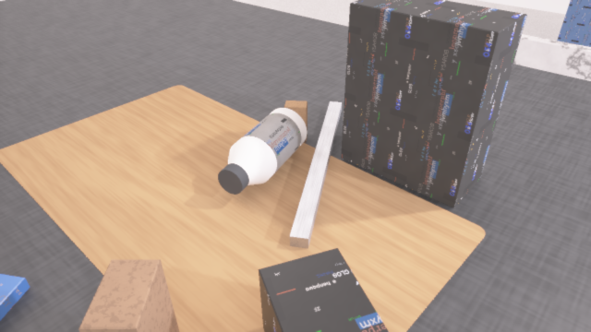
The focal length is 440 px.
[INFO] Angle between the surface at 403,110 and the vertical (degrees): 0°
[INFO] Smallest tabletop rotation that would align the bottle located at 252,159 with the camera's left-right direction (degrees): 63°
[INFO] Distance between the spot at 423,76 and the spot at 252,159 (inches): 7.3 in
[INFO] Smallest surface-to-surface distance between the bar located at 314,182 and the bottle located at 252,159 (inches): 0.6 in
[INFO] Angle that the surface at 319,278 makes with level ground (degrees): 0°
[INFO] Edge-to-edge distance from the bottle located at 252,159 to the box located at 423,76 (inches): 1.7 in
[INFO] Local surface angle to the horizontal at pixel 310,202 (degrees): 1°
